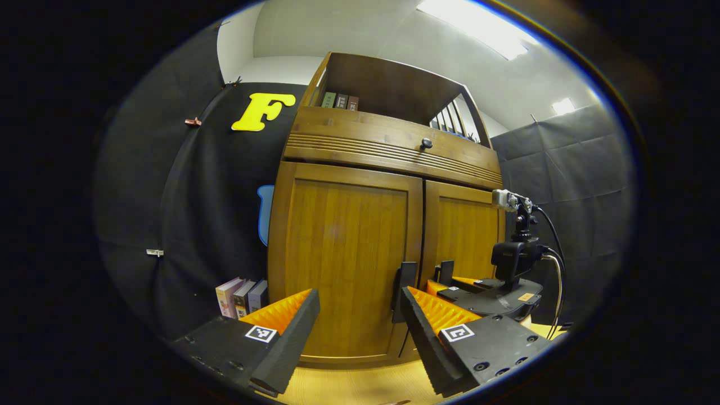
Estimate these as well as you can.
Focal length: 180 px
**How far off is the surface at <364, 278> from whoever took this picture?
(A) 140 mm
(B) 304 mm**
(B) 304 mm

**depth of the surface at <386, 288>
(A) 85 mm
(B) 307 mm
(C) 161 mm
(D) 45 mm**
(B) 307 mm

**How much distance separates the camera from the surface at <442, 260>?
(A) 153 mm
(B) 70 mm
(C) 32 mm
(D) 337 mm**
(D) 337 mm

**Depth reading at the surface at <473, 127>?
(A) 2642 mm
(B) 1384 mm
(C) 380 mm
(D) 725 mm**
(B) 1384 mm

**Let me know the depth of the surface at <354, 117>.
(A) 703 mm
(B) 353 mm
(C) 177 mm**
(B) 353 mm

